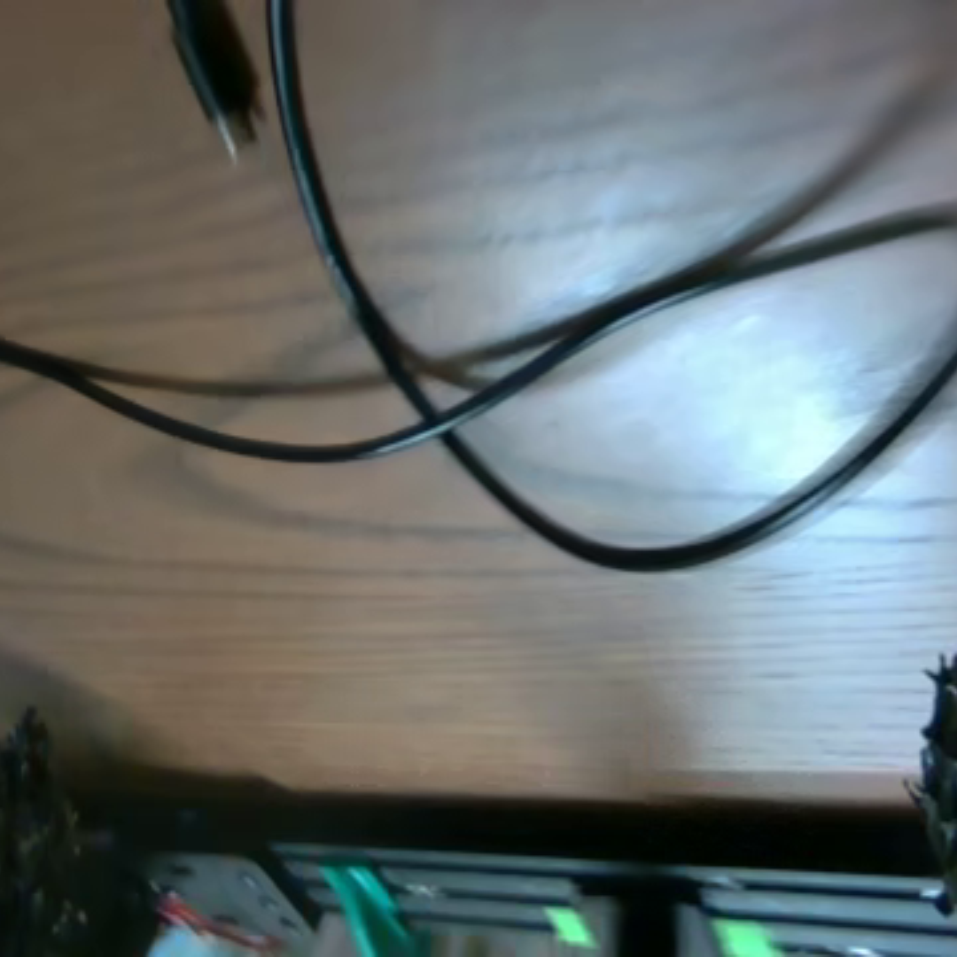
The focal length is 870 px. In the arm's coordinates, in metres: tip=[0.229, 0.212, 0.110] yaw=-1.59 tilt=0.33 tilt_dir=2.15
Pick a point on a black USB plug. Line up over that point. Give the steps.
Black USB plug: at (211, 62)
Where the gripper would land: (617, 330)
Offset right in the image: about -0.087 m
Offset up in the image: about 0.051 m
Image right, in the arm's axes = (cos(yaw), sin(yaw)) = (cos(-1.59), sin(-1.59)) = (-0.019, -1.000)
Image up, in the arm's axes = (-sin(yaw), cos(yaw)) = (1.000, -0.019)
Move = offset right * image right + offset up * image up = -0.087 * (-0.019, -1.000) + 0.051 * (1.000, -0.019) = (0.053, 0.086) m
New position = tip + move = (0.229, 0.212) + (0.053, 0.086) = (0.282, 0.298) m
Distance to move = sqrt(0.053^2 + 0.086^2) = 0.101 m
Already lined up (within 0.02 m)? 0.101 >= 0.02, so no
